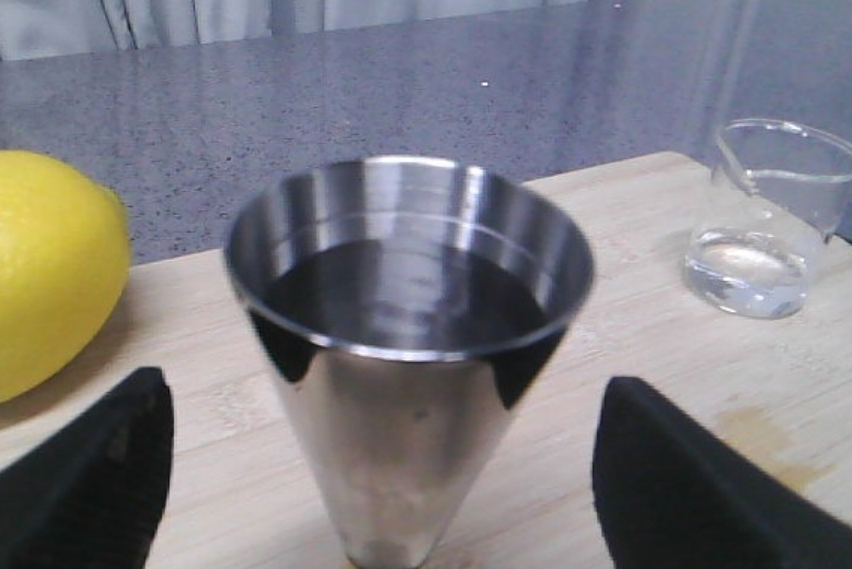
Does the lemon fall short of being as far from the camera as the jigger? no
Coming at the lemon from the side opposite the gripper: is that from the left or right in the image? left
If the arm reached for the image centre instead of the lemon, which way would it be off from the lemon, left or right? right
